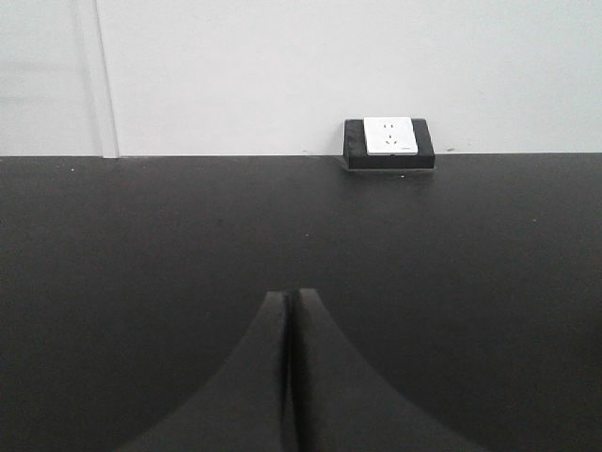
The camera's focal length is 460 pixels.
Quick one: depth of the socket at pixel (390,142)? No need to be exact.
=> around 808 millimeters
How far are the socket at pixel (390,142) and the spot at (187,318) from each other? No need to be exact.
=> around 532 millimeters
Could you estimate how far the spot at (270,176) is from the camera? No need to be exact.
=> around 759 millimeters
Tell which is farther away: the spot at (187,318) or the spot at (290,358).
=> the spot at (187,318)
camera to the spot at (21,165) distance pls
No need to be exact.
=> around 810 millimeters
